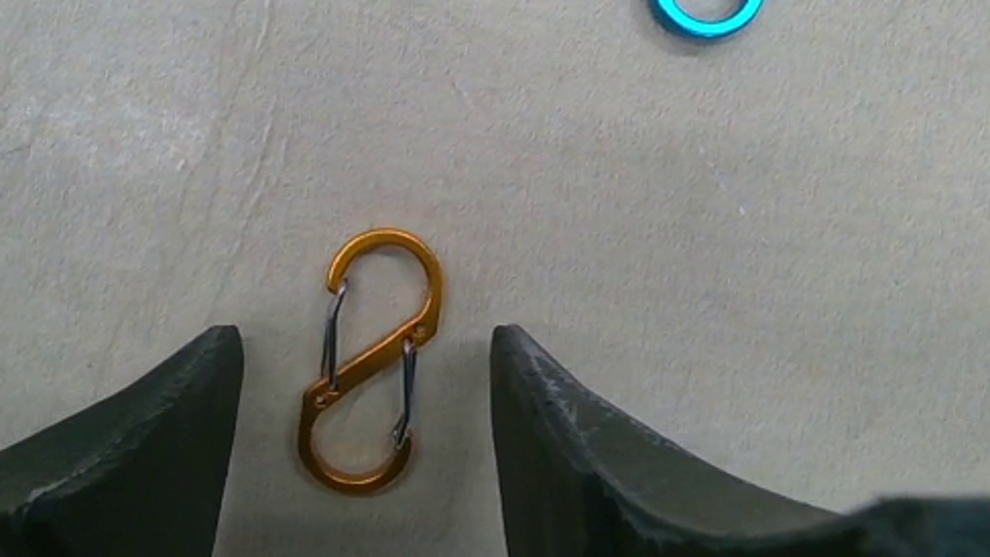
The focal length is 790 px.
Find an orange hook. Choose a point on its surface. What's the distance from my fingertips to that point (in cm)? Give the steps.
Where the fingertips would meet: pixel (364, 345), depth ~ 14.8 cm
Orange hook: pixel (401, 346), depth ~ 15.2 cm
Ahead = object depth - fingertip depth = 15.2 - 14.8 = 0.4 cm
Right of the fingertips ~ 0.7 cm
Down from the fingertips ~ 0.1 cm
Distance = sqrt(ahead**2 + right**2 + down**2) = sqrt(0.4**2 + 0.7**2 + 0.1**2) = 0.8 cm
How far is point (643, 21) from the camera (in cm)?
15.6
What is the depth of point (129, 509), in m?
0.08
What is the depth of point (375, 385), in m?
0.15
